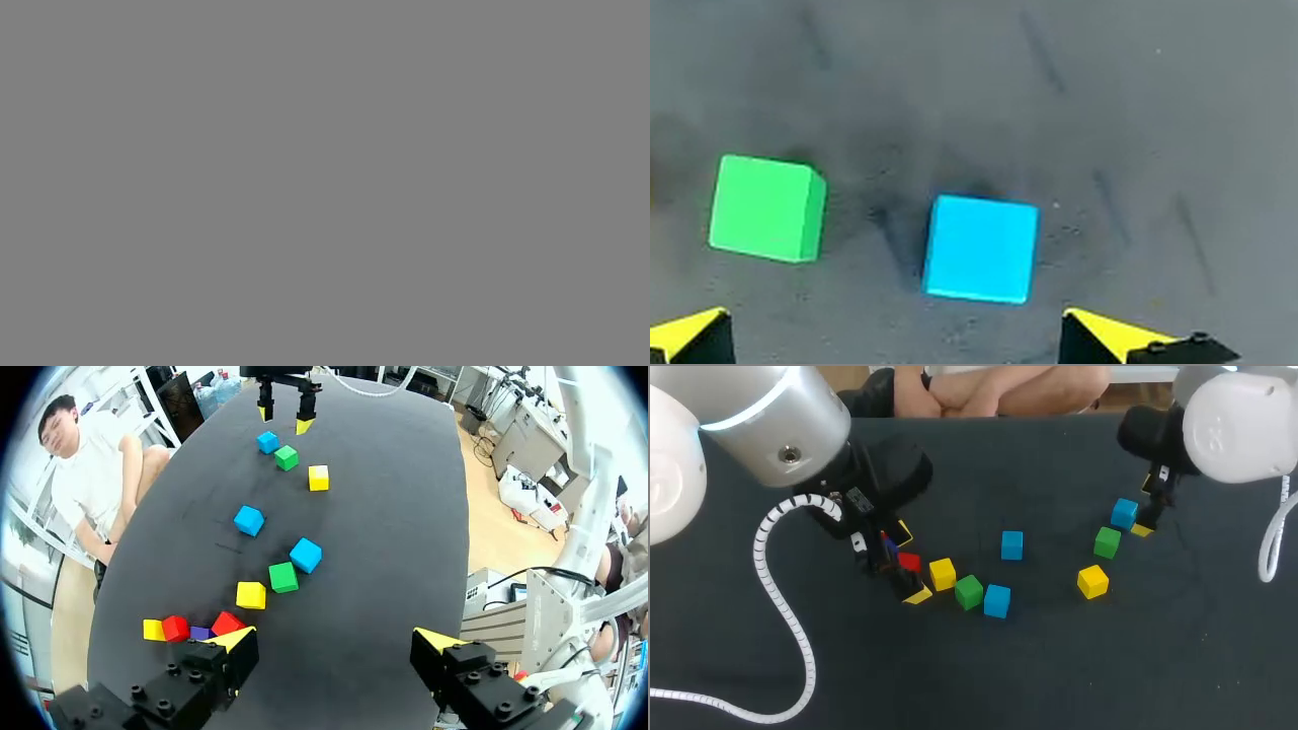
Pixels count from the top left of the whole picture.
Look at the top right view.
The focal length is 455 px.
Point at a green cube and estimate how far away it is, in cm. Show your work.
Position in the image: (766, 206)
Opposite edges: (762, 257), (776, 162)
Size in the image = sqrt((776 - 762)^2 + (257 - 162)^2) = 96 px
Actual size: about 2.9 cm
Distance from the camera = focal length * actual size / size in the image = 455 * 2.9 / 96 = 13.7 cm
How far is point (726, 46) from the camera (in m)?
0.173
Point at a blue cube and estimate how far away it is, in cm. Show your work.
Position in the image: (978, 247)
Opposite edges: (976, 301), (987, 199)
Size in the image = sqrt((987 - 976)^2 + (301 - 199)^2) = 103 px
Actual size: about 3.1 cm
Distance from the camera = focal length * actual size / size in the image = 455 * 3.1 / 103 = 13.7 cm
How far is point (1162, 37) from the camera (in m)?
0.179
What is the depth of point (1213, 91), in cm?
17.4
